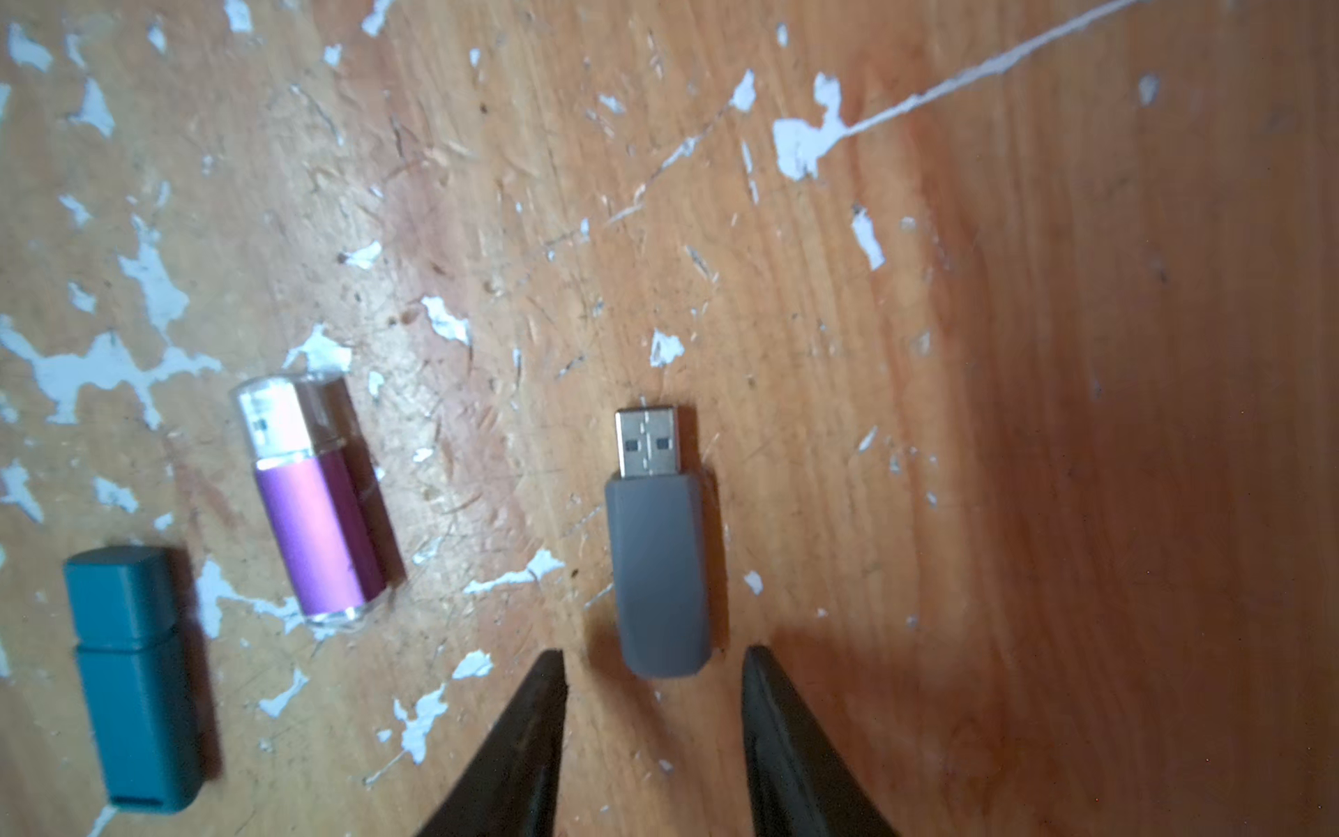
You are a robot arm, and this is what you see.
Operator: Quick check: width of the grey usb drive near column 653, row 495? Report lengths in millimeters. Roughly is fine.
Robot: 19
Operator: Please estimate the real-world length of the grey usb drive near column 653, row 495, taking its longest visible dimension. Report lengths in millimeters. Roughly is fine.
Robot: 54
Operator: Give me the range from the camera to the grey usb drive near column 653, row 495. Report lengths in millimeters. Roughly is fine.
Robot: 96
